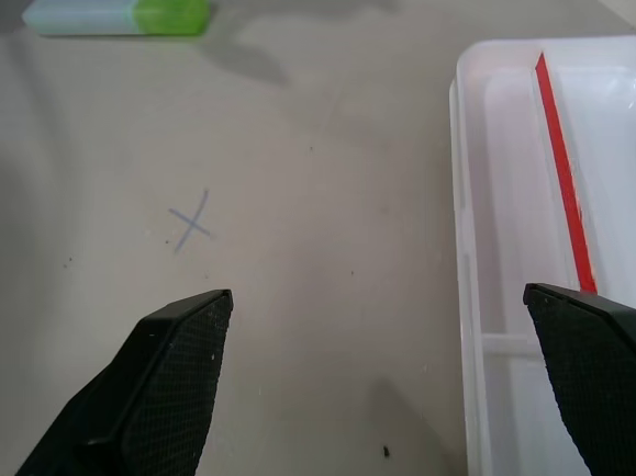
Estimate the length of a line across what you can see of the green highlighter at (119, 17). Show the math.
Real size ≈ 9.8 cm
Edge pixels: (23, 17), (208, 17)
Apparent size = 208 - 23 = 185 px
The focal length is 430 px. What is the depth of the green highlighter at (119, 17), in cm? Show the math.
Distance from the camera = focal length × real size / apparent size = 430 × 9.8 / 185 = 22.8 cm
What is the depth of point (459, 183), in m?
0.16
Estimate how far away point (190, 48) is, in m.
0.22
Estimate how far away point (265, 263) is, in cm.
15.5
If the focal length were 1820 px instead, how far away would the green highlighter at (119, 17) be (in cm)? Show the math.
Distance from the camera = focal length × real size / apparent size = 1820 × 9.8 / 185 = 96.4 cm
